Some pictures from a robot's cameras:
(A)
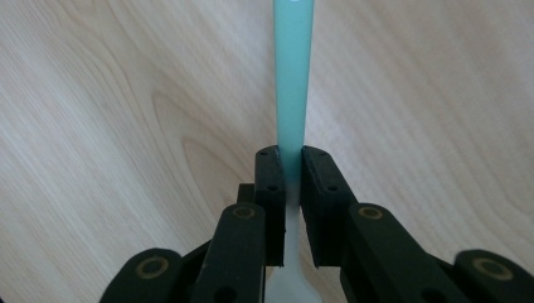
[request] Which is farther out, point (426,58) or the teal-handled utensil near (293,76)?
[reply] point (426,58)
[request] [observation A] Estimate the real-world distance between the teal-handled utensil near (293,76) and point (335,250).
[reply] 5.3 cm
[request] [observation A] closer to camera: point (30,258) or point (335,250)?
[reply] point (335,250)
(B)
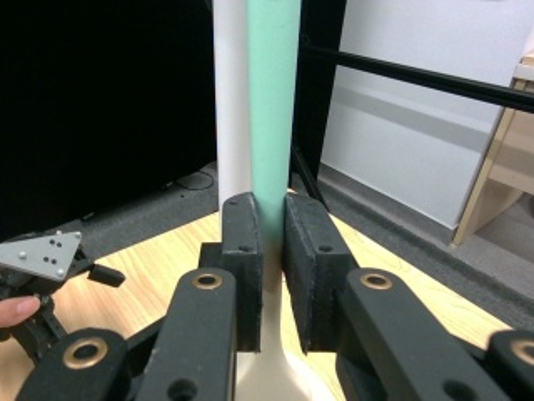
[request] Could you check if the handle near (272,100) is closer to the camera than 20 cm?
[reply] yes
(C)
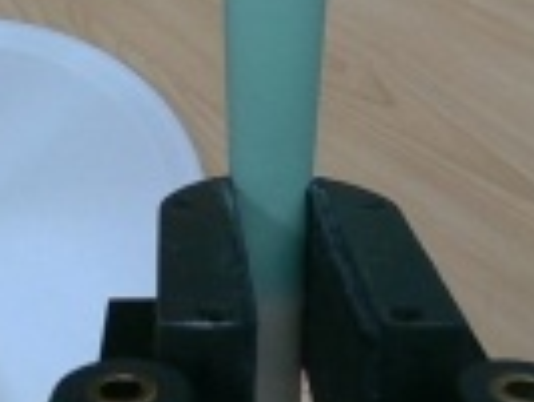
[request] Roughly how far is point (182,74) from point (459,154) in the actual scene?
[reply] 11.0 cm
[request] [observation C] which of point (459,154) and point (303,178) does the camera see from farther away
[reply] point (459,154)
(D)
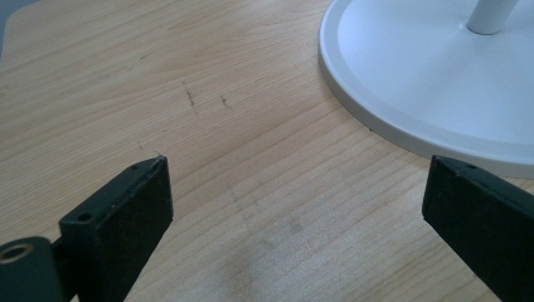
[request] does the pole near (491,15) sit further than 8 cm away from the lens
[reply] yes
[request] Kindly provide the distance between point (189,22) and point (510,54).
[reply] 24.6 cm
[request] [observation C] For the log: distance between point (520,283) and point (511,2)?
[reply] 13.6 cm
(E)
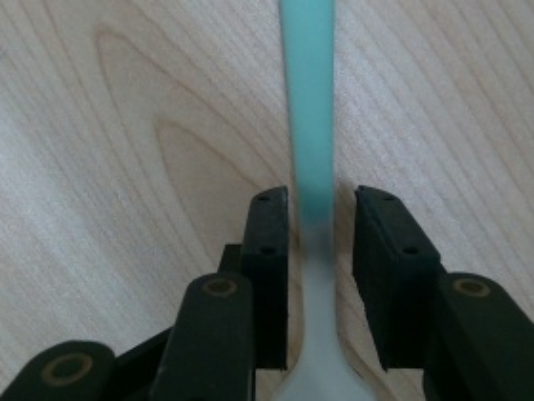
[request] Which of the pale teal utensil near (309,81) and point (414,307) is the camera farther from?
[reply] the pale teal utensil near (309,81)
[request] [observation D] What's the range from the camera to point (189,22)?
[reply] 25.6 cm
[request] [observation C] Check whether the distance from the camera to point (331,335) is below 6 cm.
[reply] no
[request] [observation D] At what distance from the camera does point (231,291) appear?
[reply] 12.5 cm
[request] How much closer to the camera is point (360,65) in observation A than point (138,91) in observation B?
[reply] 130.3 cm
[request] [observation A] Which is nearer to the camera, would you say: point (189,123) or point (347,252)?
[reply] point (347,252)
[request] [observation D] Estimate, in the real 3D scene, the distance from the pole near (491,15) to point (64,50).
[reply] 34.6 cm
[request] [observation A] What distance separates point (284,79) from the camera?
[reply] 8.3 cm
